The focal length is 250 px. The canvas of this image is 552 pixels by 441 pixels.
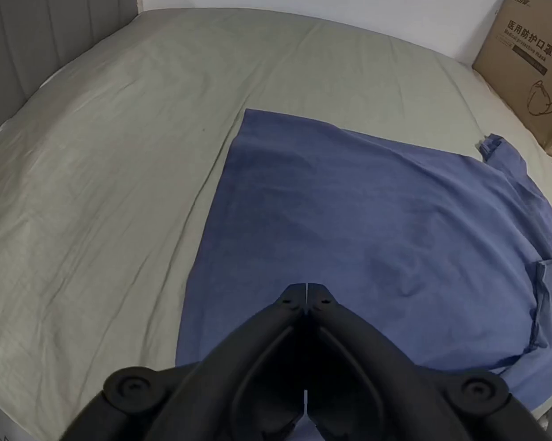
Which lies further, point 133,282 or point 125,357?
point 133,282

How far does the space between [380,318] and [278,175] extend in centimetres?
19.4

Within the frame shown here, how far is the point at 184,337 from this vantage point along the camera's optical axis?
197 millimetres

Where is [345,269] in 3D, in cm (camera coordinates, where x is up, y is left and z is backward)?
(-5.0, -6.8, -24.2)

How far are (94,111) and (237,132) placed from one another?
0.26 meters

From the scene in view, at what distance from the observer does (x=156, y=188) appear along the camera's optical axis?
27.1cm

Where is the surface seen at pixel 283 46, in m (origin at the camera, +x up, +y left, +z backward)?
(0.418, -0.008, -0.507)

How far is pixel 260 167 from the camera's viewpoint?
30.0 cm

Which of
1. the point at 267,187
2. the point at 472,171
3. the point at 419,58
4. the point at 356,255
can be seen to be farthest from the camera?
the point at 419,58

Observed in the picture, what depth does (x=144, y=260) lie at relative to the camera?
0.23m

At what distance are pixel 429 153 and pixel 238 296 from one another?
350 millimetres

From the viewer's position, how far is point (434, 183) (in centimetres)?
30.8

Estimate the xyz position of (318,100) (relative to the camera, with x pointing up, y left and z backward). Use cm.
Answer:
(20.4, -7.0, -38.9)

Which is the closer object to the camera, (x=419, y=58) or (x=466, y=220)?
(x=466, y=220)

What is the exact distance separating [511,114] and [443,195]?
69.3 cm

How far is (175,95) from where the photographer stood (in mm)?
363

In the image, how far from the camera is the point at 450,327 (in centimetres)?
20.3

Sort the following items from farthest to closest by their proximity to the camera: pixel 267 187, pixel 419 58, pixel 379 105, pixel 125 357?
1. pixel 419 58
2. pixel 379 105
3. pixel 267 187
4. pixel 125 357

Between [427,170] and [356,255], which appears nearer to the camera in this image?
[356,255]

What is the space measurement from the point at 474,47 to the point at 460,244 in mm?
1106

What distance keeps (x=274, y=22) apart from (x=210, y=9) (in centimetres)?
28.3

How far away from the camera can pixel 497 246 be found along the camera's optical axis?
10.10 inches

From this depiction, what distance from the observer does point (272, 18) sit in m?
0.64
